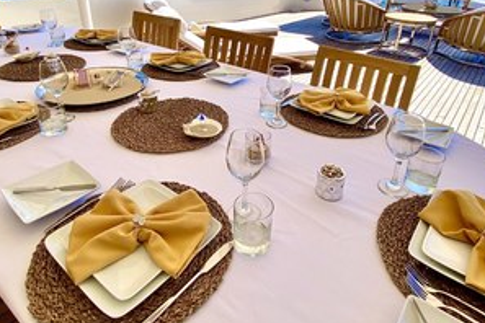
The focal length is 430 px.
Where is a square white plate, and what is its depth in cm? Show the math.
Position in the image: (129, 268)
Edges: (87, 296), (173, 194)
Apparent span = √((173 - 87)² + (296 - 194)²) = 133 px
True span ≈ 18.9 cm
Distance = focal length × true span / apparent span = 430 × 18.9 / 133 = 61.1 cm
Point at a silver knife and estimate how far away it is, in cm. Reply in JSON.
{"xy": [185, 287], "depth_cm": 61.9}
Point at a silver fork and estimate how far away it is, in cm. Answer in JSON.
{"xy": [459, 312], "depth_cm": 59.1}
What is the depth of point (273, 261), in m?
0.679
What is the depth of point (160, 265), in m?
0.627
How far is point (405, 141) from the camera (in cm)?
84.6
